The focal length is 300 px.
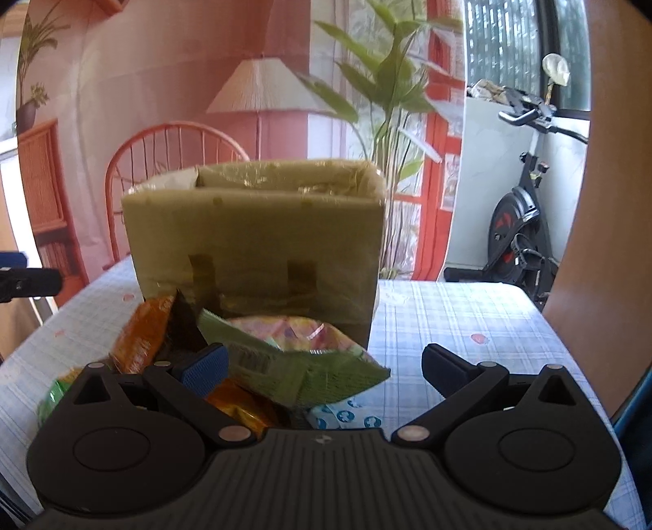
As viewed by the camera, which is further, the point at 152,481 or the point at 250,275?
the point at 250,275

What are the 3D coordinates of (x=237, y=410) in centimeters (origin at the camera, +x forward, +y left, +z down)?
(22.4, 7.0, 11.4)

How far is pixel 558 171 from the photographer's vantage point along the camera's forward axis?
1037mm

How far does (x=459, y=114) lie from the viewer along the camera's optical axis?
0.62 meters

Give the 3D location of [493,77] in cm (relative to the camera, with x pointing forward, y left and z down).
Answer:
(135.8, -103.9, -118.6)

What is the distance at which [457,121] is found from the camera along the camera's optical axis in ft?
2.05

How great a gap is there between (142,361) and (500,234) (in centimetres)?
152.8

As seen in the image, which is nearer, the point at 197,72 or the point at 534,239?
the point at 197,72

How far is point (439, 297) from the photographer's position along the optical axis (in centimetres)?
51.5

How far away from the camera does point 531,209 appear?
1044 mm

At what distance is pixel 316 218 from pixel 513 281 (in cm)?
128.2

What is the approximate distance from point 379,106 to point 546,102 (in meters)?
1.41

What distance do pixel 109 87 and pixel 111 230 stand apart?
1.206ft

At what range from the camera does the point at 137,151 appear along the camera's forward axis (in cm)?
56.7

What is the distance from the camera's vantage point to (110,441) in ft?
0.14

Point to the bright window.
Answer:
(505, 44)

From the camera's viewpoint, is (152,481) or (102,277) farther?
(102,277)

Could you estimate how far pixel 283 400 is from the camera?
0.23 metres
